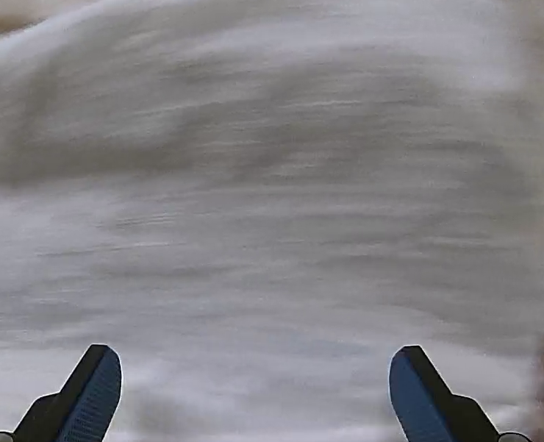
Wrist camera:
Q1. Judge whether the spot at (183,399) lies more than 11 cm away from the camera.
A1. yes

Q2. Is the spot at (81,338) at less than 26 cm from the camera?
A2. yes

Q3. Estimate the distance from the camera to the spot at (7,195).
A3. 14.0 cm

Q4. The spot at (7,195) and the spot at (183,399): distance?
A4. 9.4 cm

